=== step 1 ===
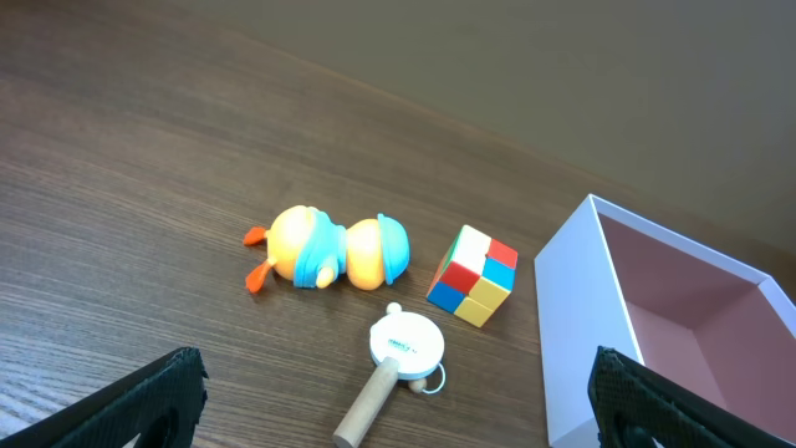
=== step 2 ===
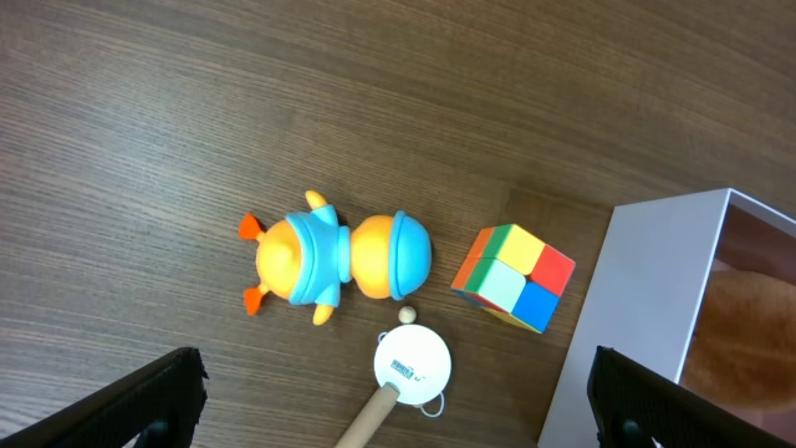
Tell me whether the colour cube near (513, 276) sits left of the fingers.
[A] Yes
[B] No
B
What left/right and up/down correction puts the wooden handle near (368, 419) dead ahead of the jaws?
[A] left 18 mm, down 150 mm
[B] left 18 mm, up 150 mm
A
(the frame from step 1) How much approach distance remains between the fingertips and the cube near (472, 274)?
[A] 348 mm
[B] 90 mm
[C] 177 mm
C
